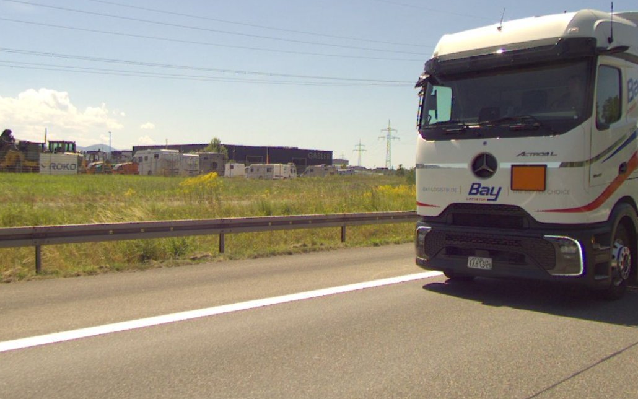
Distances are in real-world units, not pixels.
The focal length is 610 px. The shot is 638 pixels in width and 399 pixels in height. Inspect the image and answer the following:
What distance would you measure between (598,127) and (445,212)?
7.20 ft

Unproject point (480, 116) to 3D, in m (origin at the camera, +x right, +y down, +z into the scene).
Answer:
(2.56, -1.31, 10.51)

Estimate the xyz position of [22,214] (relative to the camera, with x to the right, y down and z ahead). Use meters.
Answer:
(-6.62, 0.35, 12.94)

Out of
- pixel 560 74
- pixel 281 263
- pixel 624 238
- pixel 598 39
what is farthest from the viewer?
pixel 281 263

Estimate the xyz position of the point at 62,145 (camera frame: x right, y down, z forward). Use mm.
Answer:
(-23306, -4734, 53030)

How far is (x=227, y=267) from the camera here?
10426 millimetres

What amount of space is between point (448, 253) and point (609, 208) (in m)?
2.07

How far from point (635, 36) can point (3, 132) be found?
4872 cm

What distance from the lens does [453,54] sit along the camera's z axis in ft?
31.0

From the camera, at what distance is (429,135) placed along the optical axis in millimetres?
9498

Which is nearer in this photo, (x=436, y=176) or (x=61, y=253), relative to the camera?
(x=436, y=176)

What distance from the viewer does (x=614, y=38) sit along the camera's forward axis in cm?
849

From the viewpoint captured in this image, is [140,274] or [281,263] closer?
[140,274]

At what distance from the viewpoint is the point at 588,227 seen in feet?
27.0

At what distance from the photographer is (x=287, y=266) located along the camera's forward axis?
10729mm

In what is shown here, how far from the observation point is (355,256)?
40.8 ft

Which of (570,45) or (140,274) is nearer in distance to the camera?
(570,45)

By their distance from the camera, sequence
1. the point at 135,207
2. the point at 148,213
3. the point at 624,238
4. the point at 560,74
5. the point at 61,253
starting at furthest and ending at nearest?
the point at 135,207, the point at 148,213, the point at 61,253, the point at 560,74, the point at 624,238

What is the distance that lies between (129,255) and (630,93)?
9.08m

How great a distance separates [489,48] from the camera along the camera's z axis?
9.06m

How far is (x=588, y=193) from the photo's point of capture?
26.8ft

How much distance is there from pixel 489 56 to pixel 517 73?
1562 millimetres

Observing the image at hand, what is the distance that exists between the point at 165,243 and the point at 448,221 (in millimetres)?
6626
